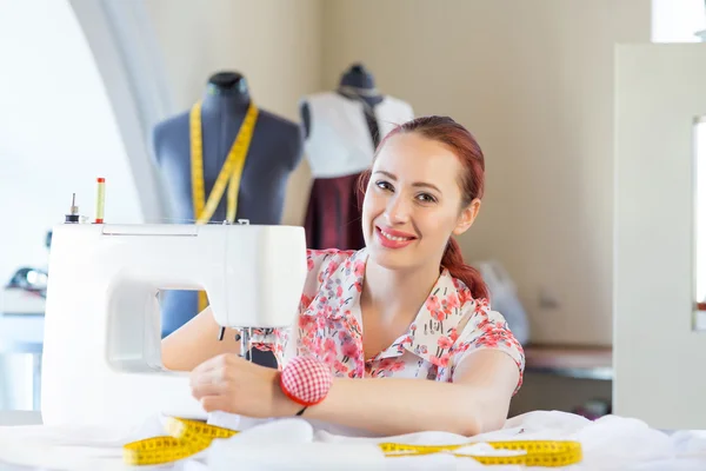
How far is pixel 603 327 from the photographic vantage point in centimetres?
476

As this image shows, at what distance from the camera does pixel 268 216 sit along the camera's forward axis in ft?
10.2

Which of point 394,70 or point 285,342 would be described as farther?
point 394,70

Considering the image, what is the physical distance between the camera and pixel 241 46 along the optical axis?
14.0ft

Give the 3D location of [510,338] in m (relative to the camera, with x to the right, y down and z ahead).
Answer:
(0.26, 0.17, 1.63)

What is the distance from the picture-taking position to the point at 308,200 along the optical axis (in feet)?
13.2

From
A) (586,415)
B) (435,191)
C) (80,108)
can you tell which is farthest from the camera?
(586,415)

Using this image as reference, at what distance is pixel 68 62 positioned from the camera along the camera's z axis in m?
3.54

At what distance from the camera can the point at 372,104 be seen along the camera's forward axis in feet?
12.9

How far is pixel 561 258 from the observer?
4820 millimetres

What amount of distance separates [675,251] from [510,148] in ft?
6.74

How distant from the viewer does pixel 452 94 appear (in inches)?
197

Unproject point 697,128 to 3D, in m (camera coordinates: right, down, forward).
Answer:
(1.02, -0.31, 2.91)

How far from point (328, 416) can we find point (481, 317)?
1.67ft

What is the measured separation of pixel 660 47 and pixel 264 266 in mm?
1893

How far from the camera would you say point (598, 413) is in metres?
4.41

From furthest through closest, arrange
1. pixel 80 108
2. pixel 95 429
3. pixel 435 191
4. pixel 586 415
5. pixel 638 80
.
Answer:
pixel 586 415 → pixel 80 108 → pixel 638 80 → pixel 435 191 → pixel 95 429

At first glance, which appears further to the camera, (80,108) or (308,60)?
(308,60)

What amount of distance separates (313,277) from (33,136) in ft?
6.93

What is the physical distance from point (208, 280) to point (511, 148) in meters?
3.61

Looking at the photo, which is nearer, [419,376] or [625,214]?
[419,376]

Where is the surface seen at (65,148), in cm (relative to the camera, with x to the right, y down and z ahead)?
(-108, -32, 370)

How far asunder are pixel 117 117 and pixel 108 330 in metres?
2.26
